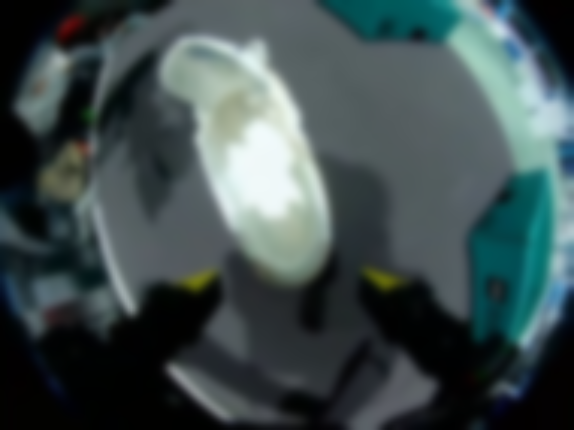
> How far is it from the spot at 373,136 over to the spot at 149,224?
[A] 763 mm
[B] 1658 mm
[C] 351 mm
[C]
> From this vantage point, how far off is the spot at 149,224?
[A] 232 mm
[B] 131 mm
[A]
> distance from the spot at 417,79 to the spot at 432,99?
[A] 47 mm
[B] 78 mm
[A]
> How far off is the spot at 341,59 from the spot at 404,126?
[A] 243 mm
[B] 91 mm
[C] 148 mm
[C]
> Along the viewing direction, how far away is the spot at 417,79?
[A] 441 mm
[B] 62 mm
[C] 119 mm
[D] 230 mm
[D]
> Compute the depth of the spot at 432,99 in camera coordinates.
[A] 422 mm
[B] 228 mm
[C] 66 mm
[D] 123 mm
[B]
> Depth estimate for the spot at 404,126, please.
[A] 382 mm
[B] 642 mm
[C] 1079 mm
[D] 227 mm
[D]
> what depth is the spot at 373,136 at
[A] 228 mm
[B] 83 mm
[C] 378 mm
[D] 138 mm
[A]
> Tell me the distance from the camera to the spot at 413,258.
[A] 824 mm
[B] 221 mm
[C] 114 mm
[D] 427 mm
[B]
